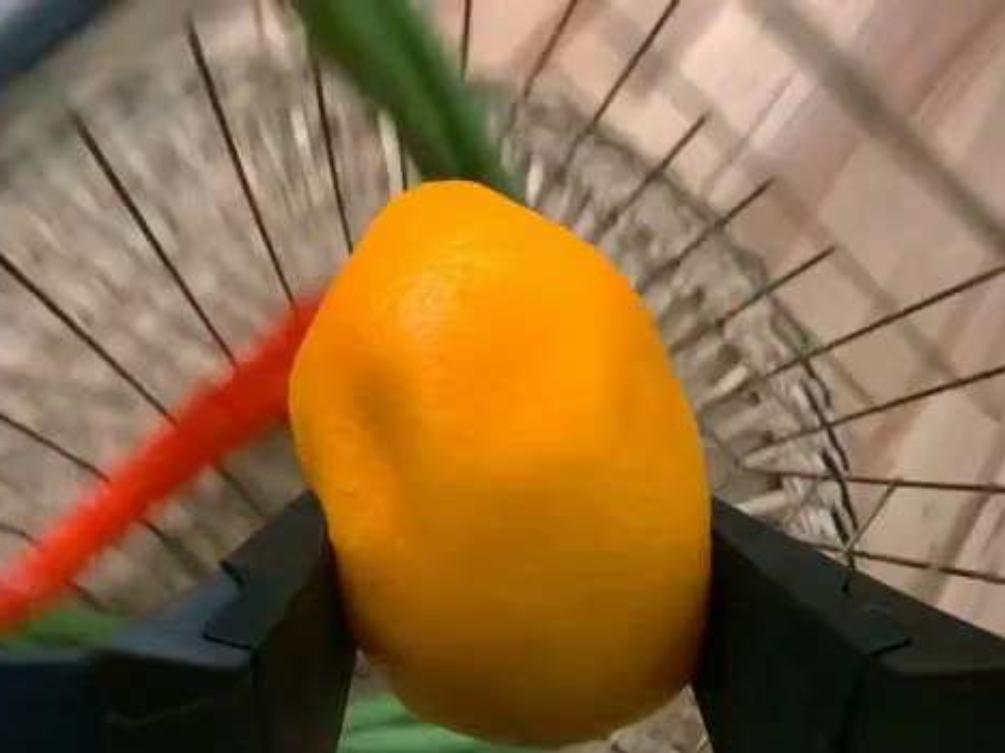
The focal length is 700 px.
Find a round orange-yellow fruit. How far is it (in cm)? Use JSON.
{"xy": [496, 437], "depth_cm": 7.5}
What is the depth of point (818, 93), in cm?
32.9
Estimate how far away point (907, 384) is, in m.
0.304
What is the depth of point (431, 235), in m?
0.084
